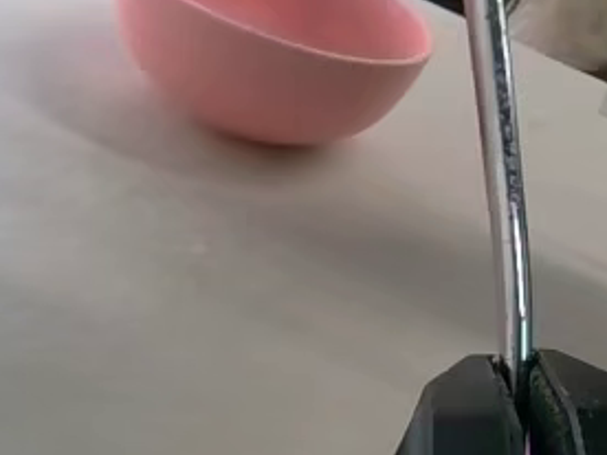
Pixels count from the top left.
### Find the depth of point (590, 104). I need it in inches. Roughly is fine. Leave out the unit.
22

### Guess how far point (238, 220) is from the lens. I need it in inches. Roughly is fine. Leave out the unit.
12

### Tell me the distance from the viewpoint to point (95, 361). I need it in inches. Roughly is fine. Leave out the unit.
9

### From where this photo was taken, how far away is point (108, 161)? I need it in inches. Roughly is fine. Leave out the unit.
12

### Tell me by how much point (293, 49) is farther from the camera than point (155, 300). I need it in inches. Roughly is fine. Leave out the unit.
2

